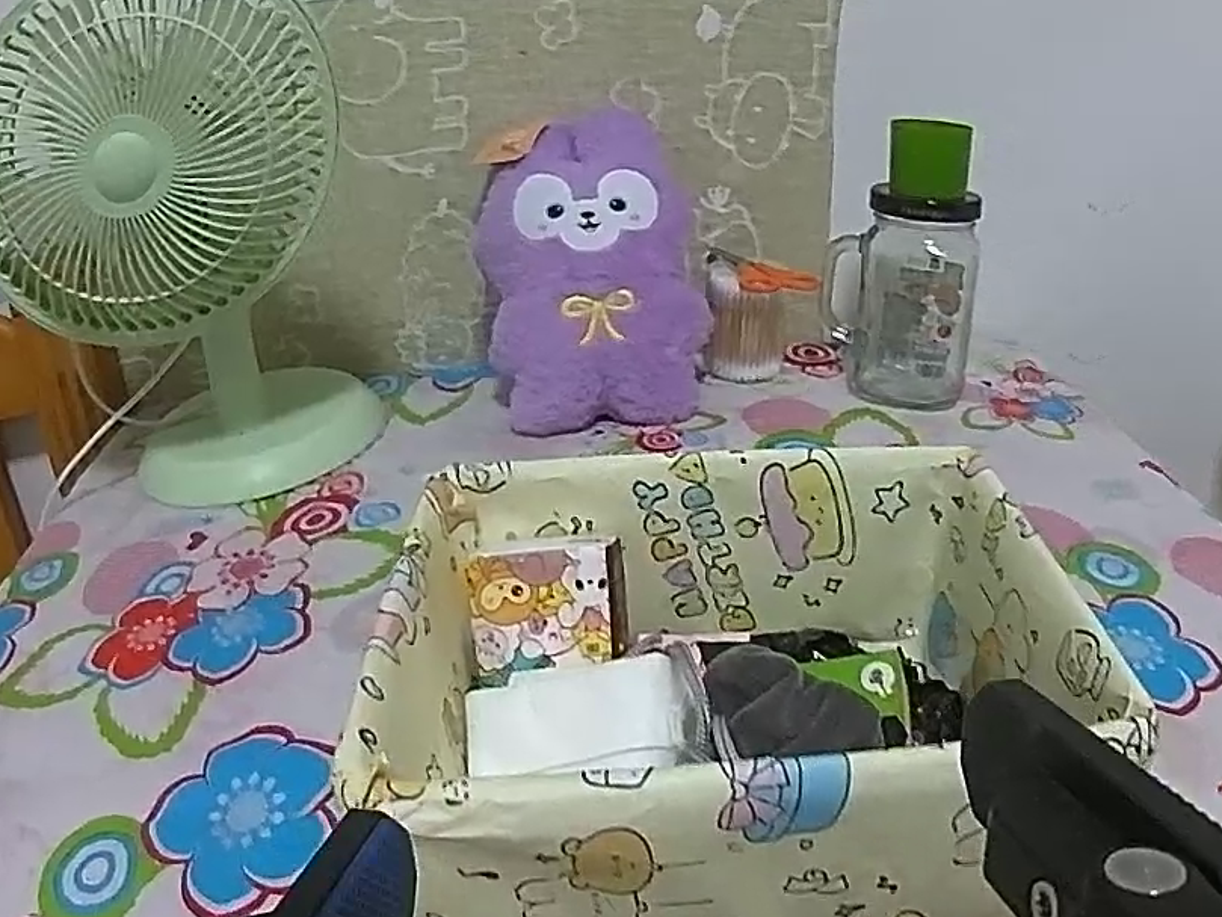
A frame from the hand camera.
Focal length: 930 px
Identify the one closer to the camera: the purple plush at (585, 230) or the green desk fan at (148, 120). Should be the green desk fan.
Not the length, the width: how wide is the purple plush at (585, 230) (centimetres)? Something like 12.0 cm.
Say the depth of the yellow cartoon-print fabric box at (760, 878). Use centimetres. About 21.0 cm.
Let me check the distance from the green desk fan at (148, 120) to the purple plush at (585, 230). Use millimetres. Approximately 274 mm.
